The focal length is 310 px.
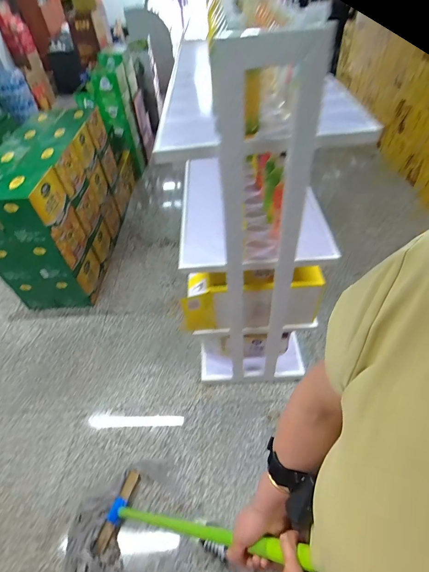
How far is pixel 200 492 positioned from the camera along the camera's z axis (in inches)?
48.07

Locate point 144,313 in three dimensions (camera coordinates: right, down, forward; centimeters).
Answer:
(-43.4, 17.2, 189.2)

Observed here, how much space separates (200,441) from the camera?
135.5 centimetres

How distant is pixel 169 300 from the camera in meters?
1.928

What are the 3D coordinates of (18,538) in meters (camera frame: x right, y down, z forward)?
(-0.746, 0.957, 1.164)

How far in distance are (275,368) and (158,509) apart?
76.4 cm

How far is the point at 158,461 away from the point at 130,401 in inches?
13.62

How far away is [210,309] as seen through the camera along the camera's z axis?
3.623 ft

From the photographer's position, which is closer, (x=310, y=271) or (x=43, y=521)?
(x=310, y=271)

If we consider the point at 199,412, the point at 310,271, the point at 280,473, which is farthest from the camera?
the point at 199,412

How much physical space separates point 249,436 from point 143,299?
38.56 inches

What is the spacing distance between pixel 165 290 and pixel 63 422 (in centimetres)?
89.2

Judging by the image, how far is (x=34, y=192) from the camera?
140.1 centimetres

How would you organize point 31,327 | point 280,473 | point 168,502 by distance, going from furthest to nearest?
point 31,327 → point 168,502 → point 280,473

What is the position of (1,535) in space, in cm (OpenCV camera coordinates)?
(-80.5, 94.3, 115.9)

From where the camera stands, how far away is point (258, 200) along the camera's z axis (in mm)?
1199

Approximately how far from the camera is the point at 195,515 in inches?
45.74

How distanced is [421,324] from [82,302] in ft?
6.347

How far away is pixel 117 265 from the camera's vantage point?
7.060 feet

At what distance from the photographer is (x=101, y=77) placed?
92.65 inches

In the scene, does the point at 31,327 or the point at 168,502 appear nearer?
the point at 168,502

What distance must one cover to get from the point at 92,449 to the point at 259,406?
76.4cm

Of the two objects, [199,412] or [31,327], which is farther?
[31,327]
